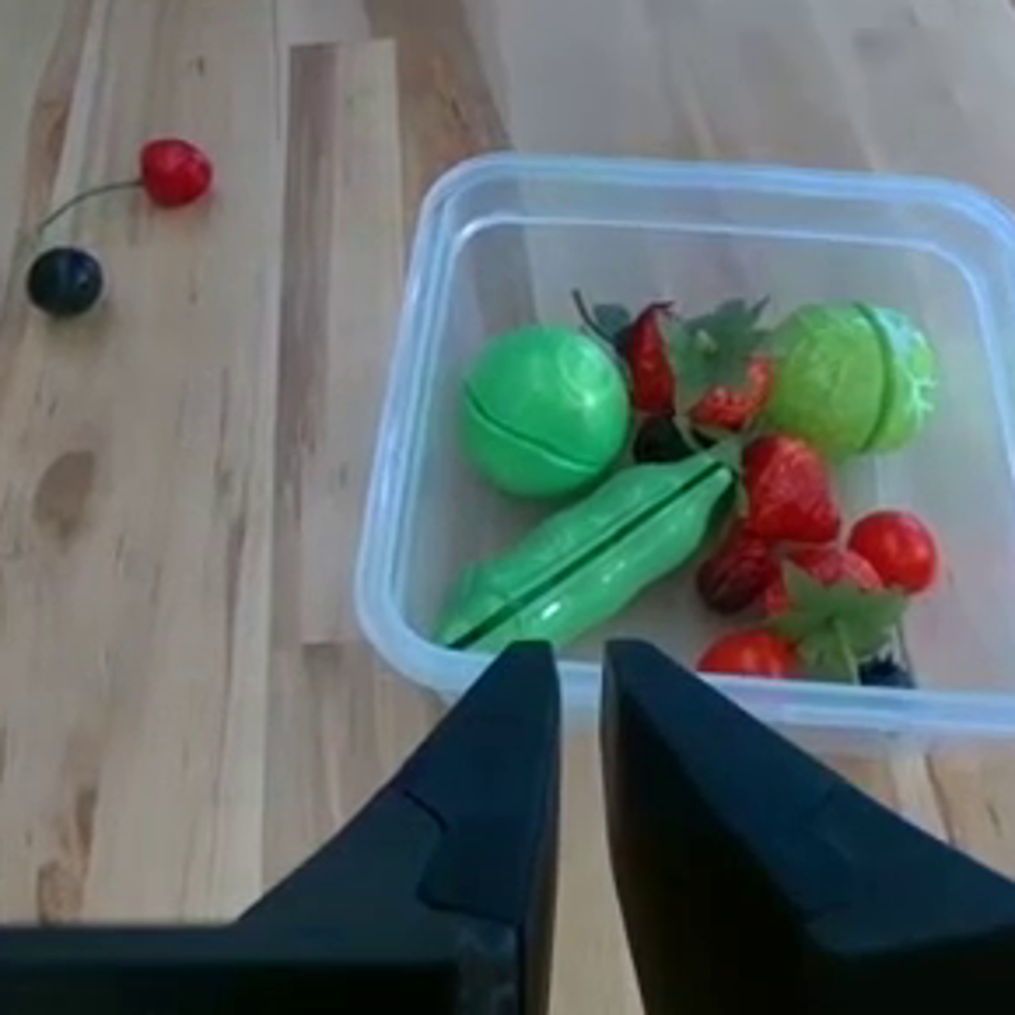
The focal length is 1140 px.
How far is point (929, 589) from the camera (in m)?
0.361
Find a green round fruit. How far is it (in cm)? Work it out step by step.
Location: (547, 390)
Opposite edges: (546, 327), (546, 495)
Apparent size = 495 - 327 = 168 px
Physical size ~ 5.6 cm
Distance = focal length * physical size / apparent size = 1140 * 5.6 / 168 = 38.0 cm
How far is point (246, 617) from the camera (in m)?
0.363
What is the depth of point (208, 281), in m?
0.447
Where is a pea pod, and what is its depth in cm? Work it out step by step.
Location: (610, 544)
Opposite edges: (558, 512), (619, 606)
Apparent size = sqrt((619 - 558)**2 + (606 - 512)**2) = 112 px
Physical size ~ 3.4 cm
Distance = focal length * physical size / apparent size = 1140 * 3.4 / 112 = 34.6 cm
